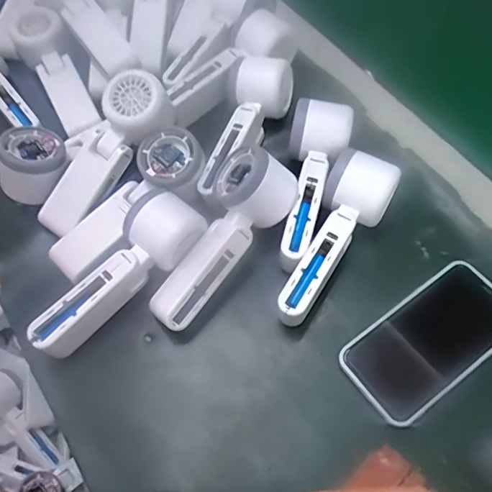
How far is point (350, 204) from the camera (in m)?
0.387
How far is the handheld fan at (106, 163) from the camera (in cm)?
44.6
